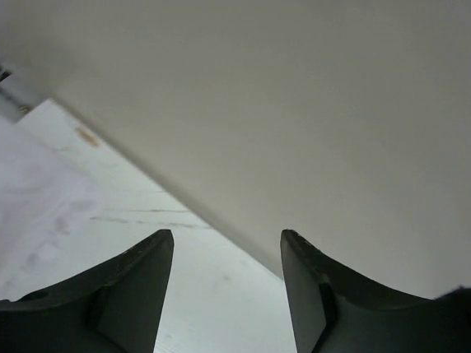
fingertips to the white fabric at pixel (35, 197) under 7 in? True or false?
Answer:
false
